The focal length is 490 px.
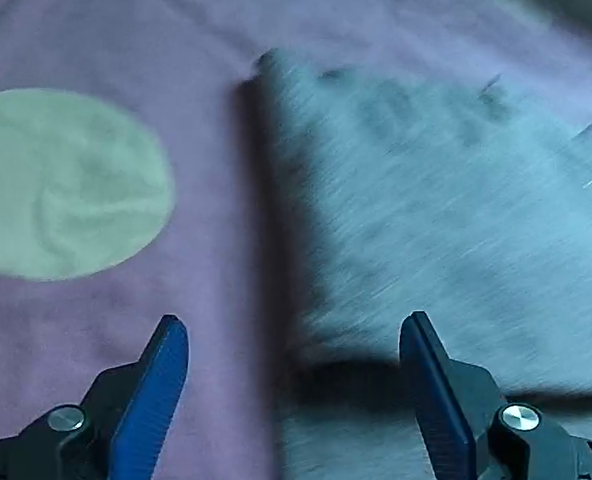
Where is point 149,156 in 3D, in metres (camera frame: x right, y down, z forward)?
(-0.060, -0.034, 0.193)

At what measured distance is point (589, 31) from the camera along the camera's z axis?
563 millimetres

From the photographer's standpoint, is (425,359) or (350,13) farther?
(350,13)

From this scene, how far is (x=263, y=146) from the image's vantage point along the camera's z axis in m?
0.219

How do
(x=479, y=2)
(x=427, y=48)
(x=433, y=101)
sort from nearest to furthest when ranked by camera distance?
(x=433, y=101)
(x=427, y=48)
(x=479, y=2)

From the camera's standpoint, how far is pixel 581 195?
29.5 cm

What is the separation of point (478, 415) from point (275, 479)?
7.6cm

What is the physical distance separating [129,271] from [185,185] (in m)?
0.047

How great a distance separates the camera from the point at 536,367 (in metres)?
0.185

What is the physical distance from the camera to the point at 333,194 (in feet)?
0.690

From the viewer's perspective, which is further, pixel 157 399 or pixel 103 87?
pixel 103 87

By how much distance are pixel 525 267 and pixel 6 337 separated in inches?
8.83

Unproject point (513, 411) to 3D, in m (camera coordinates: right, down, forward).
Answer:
(0.038, 0.031, 0.077)

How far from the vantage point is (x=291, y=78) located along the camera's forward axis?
0.253 meters

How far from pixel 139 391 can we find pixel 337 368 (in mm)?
86

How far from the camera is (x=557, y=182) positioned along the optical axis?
0.956 ft

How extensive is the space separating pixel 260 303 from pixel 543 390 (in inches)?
4.78

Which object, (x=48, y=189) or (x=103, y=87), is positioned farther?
(x=103, y=87)

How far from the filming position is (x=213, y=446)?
0.135m

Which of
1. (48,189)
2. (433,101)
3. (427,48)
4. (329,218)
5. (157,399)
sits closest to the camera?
(157,399)

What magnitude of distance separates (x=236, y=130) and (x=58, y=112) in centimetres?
8.2

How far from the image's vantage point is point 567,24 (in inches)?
21.07

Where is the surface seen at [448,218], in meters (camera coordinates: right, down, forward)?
(0.073, -0.010, 0.228)
